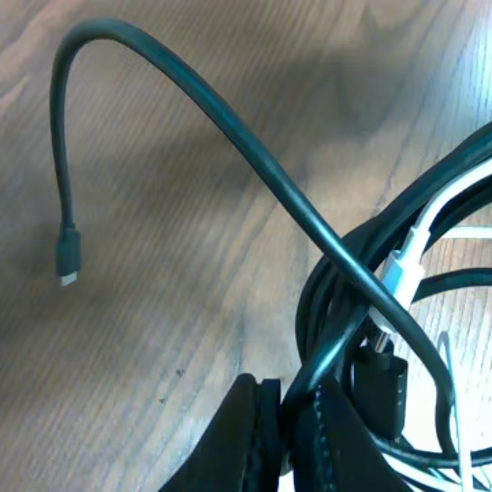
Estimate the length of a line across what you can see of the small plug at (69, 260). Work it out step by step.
Physical size ≈ 3.3 cm
Edge pixels: (69, 226), (69, 283)
Size in pixels = 283 − 226 = 57 px
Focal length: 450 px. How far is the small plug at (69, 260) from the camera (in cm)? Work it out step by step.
Depth = focal length × physical size / size in pixels = 450 × 3.3 / 57 = 26.1 cm
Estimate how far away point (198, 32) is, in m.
0.318
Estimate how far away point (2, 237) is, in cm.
24.7
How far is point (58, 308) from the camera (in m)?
0.244
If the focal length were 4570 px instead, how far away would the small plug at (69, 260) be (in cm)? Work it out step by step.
Depth = focal length × physical size / size in pixels = 4570 × 3.3 / 57 = 264.6 cm
